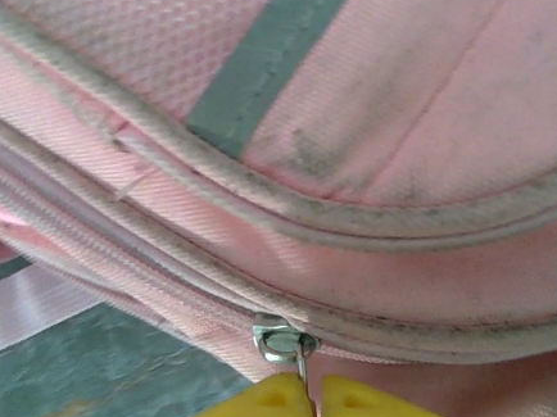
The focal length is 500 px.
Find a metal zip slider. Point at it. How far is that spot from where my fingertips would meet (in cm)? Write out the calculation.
Where the fingertips would meet: at (325, 401), depth ≈ 9.3 cm
Metal zip slider: at (282, 344), depth ≈ 9.9 cm
Ahead = object depth − fingertip depth = 9.9 − 9.3 = 0.6 cm
Right of the fingertips ≈ -0.8 cm
Down from the fingertips ≈ -0.9 cm
Distance = √(ahead² + right² + down²) = √(0.6² + (-0.8)² + (-0.9)²) = 1.3 cm
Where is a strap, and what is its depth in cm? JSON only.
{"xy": [26, 303], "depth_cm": 18.7}
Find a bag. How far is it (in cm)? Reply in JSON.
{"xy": [425, 136], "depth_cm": 9.2}
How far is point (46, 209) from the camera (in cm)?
9.8
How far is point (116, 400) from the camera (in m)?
0.174
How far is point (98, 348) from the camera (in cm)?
17.8
